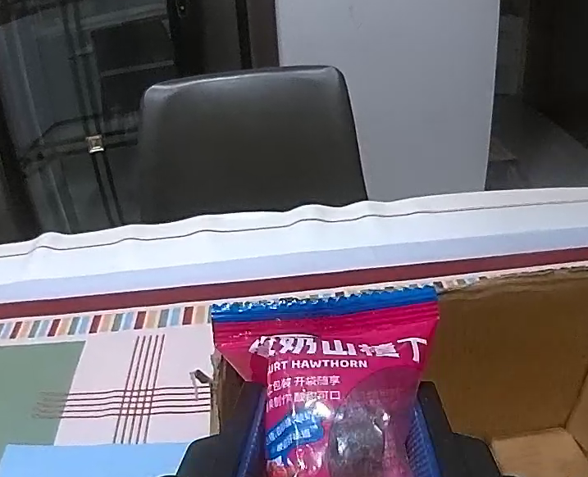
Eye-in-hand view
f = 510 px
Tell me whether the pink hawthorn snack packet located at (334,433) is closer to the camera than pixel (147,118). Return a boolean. true
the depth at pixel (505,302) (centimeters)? 25.0 centimeters
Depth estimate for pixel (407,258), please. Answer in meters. 0.524 meters
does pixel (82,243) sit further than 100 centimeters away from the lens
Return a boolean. false
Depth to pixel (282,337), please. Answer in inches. 4.6 inches
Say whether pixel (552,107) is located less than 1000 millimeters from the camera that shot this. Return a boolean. false
